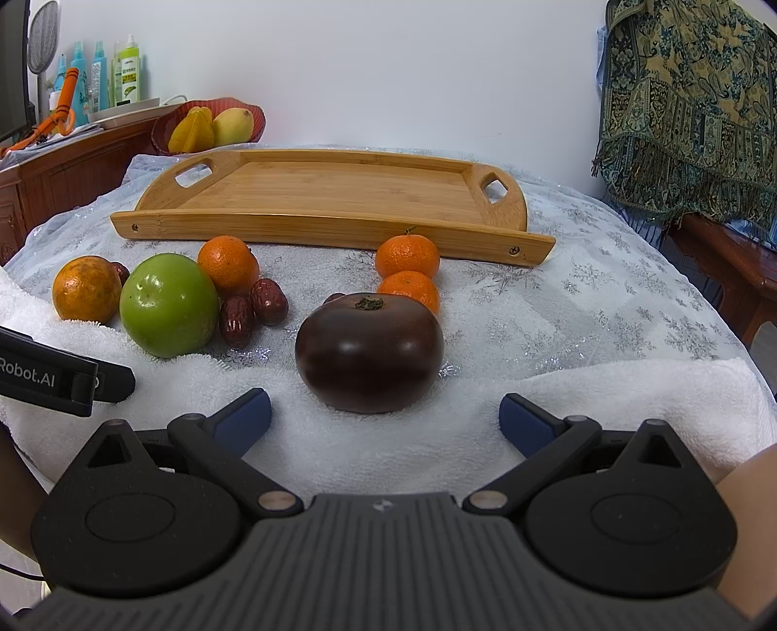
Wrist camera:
**Question:** To place the silvery cloth seen at (606, 310) at the green apple, which direction across the image would it travel, left or right?
**Answer:** left

**Question:** To get to the green apple, must the empty bamboo tray seen at (335, 193) move right or left in the picture?
**Answer:** left

**Question:** Is the empty bamboo tray seen at (335, 193) farther from or closer to the camera than the green apple? State which.
**Answer:** farther

